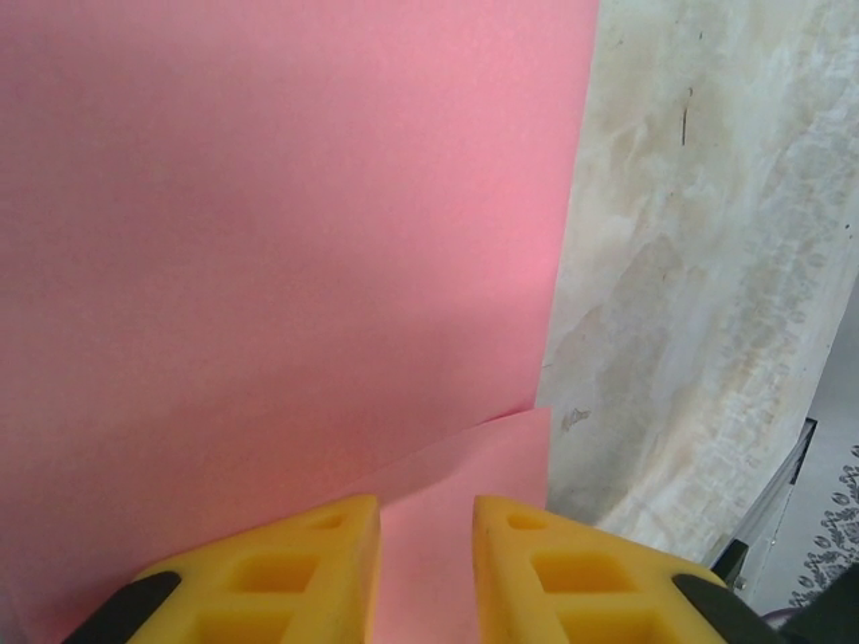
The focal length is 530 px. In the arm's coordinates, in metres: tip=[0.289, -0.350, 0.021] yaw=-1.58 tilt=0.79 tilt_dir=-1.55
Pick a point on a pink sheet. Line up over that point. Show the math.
Pink sheet: at (282, 224)
Going straight down, the gripper lands at: (405, 504)
Gap right in the picture ~ -0.019 m
Gap up in the picture ~ 0.055 m
Picture right, in the arm's axes = (cos(yaw), sin(yaw)) = (cos(-1.58), sin(-1.58)) = (-0.009, -1.000)
Picture up, in the arm's axes = (-sin(yaw), cos(yaw)) = (1.000, -0.009)
Move = gap right * picture right + gap up * picture up = -0.019 * (-0.009, -1.000) + 0.055 * (1.000, -0.009) = (0.055, 0.019) m
Goal = tip + move = (0.289, -0.350) + (0.055, 0.019) = (0.344, -0.331) m
Length of the move = sqrt(0.055**2 + 0.019**2) = 0.058 m
Lined up before moving (within 0.02 m)? 0.058 >= 0.02, so no
